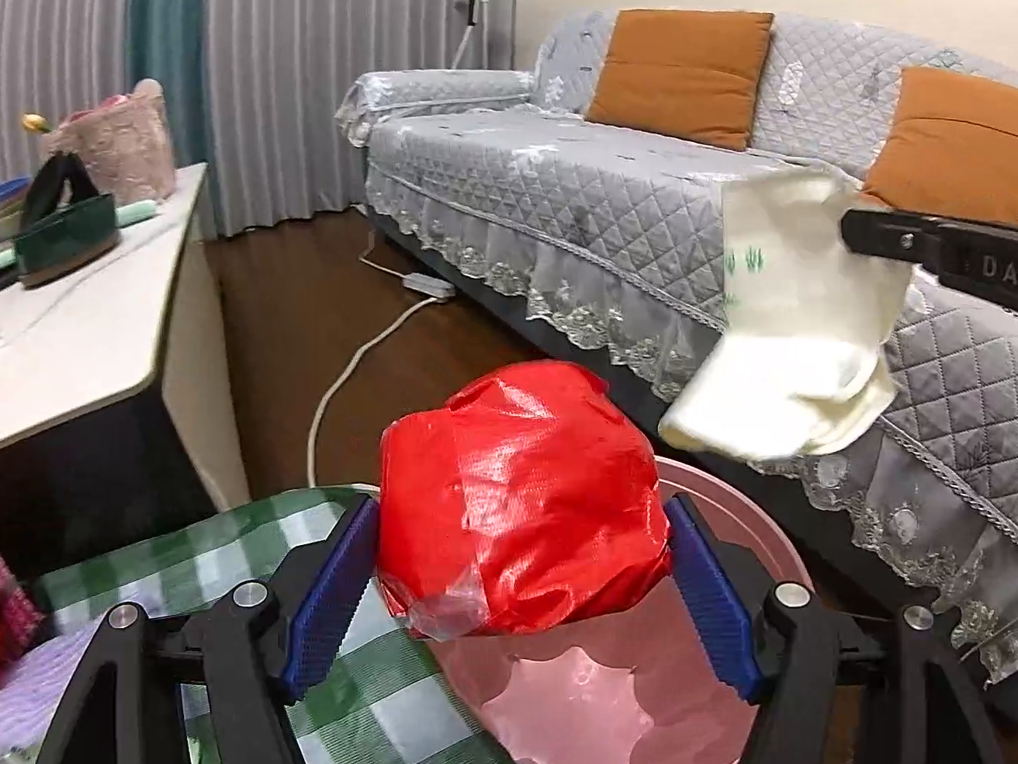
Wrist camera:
Question: how wide the red plastic bag seen at 521,505 is? Tell me briefly.
Answer: Something like 6.9 centimeters.

Question: Depth to the red plastic bag seen at 521,505, please. Tell me briefly.
Answer: Estimated at 10.0 centimeters.

